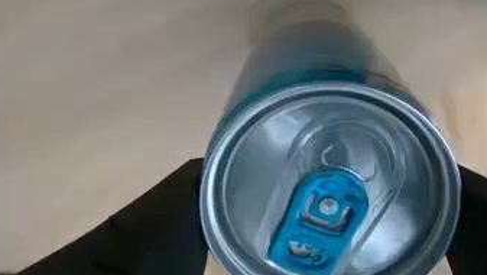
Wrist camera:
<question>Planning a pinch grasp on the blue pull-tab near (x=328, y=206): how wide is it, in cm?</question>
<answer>1.4</answer>
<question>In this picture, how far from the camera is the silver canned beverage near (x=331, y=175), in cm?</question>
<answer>8.7</answer>
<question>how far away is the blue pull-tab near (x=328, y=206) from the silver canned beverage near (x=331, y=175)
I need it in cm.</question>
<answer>0.7</answer>
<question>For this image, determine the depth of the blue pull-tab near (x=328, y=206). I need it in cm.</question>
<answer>9.0</answer>
